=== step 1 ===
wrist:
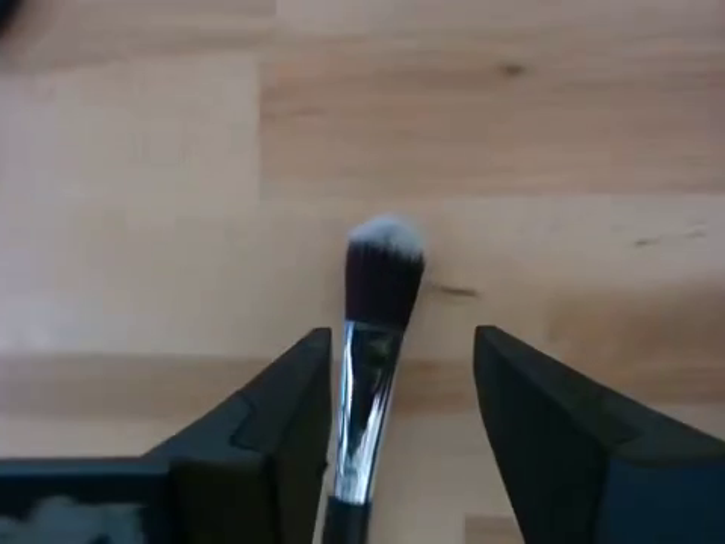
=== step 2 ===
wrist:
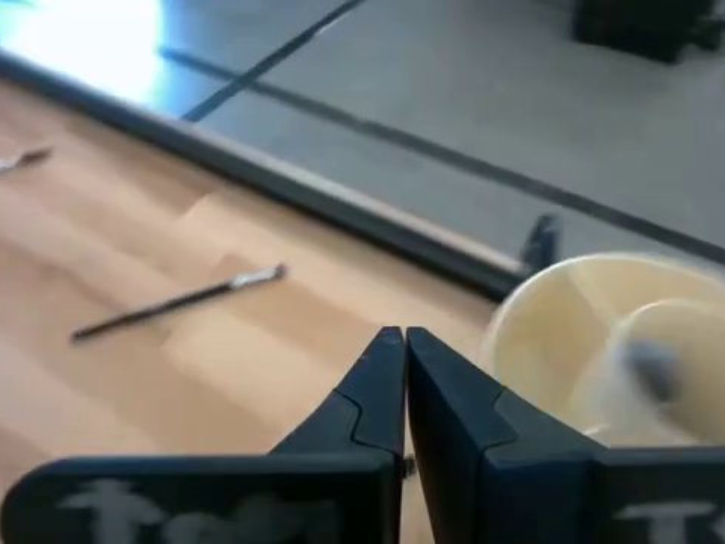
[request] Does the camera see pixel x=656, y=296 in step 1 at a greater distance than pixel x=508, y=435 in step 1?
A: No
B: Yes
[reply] B
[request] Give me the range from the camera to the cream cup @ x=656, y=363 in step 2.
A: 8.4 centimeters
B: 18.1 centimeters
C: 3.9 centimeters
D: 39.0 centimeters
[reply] B
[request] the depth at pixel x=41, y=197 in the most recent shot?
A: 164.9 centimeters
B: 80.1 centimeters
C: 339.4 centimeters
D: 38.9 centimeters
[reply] D
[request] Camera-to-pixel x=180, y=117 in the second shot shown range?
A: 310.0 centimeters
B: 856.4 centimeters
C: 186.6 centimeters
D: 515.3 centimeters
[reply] C
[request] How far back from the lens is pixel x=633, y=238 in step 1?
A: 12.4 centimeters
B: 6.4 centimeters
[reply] A
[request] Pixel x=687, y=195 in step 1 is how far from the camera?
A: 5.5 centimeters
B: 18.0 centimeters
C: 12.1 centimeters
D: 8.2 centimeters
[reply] C
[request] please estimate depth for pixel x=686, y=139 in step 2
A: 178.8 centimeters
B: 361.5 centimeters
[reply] A
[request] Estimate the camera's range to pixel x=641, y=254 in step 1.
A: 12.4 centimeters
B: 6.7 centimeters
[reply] A
